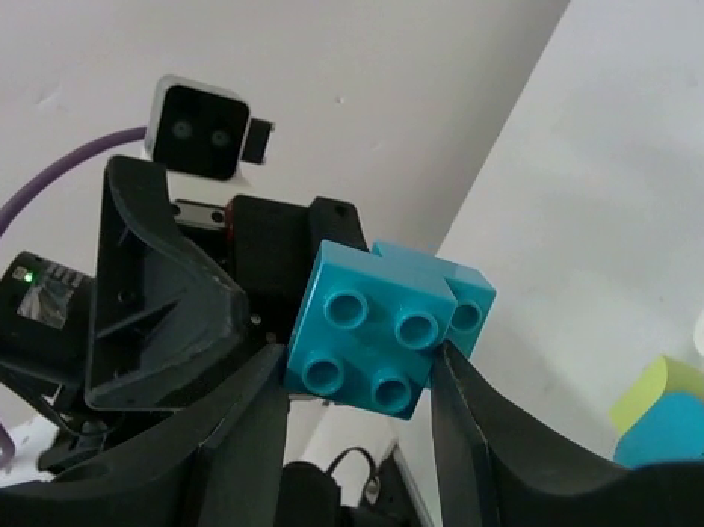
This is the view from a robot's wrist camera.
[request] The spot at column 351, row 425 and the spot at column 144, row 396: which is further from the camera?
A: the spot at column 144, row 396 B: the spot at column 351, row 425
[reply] B
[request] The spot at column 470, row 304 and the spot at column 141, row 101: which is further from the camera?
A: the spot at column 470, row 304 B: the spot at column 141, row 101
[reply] B
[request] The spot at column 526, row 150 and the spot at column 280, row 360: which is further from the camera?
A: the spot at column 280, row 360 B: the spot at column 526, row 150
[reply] B
